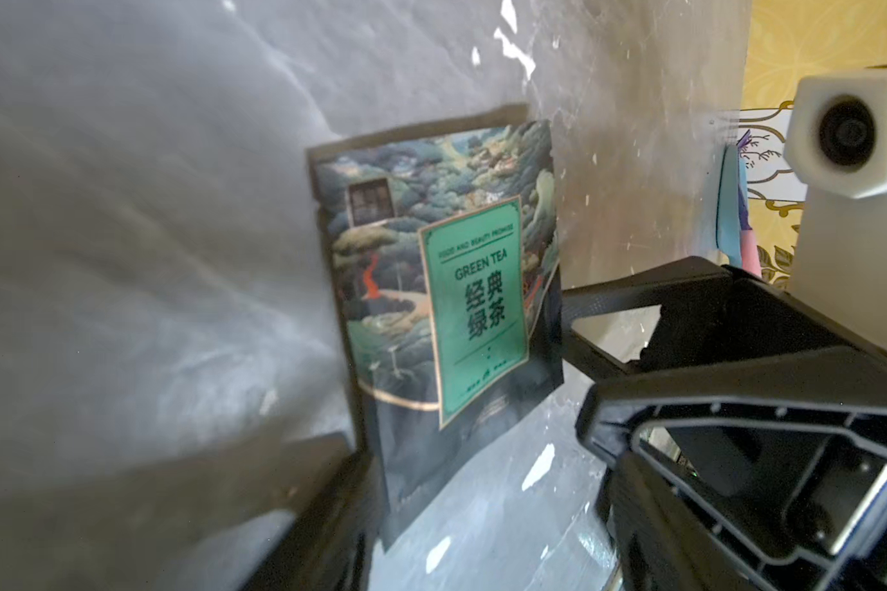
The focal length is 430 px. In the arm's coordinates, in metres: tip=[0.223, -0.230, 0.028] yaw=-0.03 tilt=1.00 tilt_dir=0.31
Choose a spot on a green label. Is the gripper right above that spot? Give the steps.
Green label: at (470, 246)
Going straight down, the gripper lands at: (415, 439)
Error right in the picture ~ 0.020 m
Error up in the picture ~ 0.043 m
Picture right, in the arm's axes = (cos(yaw), sin(yaw)) = (cos(-0.03), sin(-0.03)) = (1.000, -0.030)
Picture up, in the arm's axes = (-sin(yaw), cos(yaw)) = (0.030, 1.000)
Move = error right * picture right + error up * picture up = 0.020 * (1.000, -0.030) + 0.043 * (0.030, 1.000) = (0.021, 0.042) m
New position = tip + move = (0.223, -0.230) + (0.021, 0.042) = (0.244, -0.188) m
Distance to move = sqrt(0.021**2 + 0.042**2) = 0.047 m
Lined up (within 0.02 m)? 0.047 >= 0.02, so no
